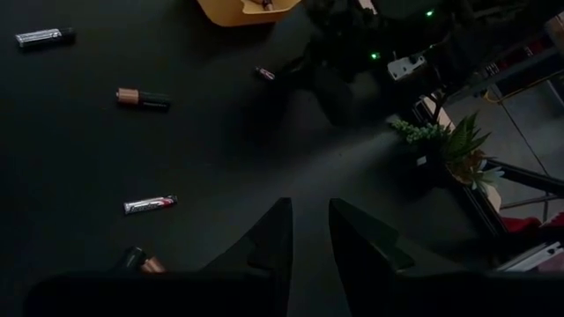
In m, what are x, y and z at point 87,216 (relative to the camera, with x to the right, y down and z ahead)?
(-0.158, 0.044, 0.227)

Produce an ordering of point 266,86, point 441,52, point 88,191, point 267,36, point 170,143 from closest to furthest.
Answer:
point 88,191 → point 170,143 → point 266,86 → point 267,36 → point 441,52

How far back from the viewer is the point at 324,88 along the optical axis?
0.295 meters

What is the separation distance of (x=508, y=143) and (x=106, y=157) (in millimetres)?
3971

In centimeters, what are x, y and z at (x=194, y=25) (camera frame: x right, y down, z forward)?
(-11.2, -17.1, 35.6)

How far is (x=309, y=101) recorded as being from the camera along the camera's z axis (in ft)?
1.392

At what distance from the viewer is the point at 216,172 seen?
303mm

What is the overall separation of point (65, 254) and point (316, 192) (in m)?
0.261

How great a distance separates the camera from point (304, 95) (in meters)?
0.423

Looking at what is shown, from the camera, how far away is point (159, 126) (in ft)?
0.935

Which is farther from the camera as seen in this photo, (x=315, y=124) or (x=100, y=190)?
(x=315, y=124)

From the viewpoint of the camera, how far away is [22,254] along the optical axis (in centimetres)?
19.9

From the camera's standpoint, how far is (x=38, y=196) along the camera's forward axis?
214 mm

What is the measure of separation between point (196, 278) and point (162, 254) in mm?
242

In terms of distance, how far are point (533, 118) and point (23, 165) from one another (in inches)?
195.67

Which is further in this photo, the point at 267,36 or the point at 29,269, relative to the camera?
the point at 267,36

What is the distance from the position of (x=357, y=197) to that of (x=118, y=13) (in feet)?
1.207

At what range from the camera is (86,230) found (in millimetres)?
224

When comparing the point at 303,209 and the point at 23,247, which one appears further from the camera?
the point at 303,209

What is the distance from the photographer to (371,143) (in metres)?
0.472

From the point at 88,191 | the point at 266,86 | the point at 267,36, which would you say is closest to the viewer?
the point at 88,191

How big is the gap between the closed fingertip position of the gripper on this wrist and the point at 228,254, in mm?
50

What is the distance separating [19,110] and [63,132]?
3.3 cm

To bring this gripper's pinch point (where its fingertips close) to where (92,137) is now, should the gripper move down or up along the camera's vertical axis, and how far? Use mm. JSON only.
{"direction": "up", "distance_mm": 39}

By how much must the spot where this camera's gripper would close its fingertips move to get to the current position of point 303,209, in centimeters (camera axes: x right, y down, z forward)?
(1.4, 4.0, 23.9)

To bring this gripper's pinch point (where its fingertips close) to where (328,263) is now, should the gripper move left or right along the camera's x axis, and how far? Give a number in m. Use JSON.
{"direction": "right", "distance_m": 0.043}

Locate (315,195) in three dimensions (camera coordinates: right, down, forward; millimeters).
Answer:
(41, 44, 367)
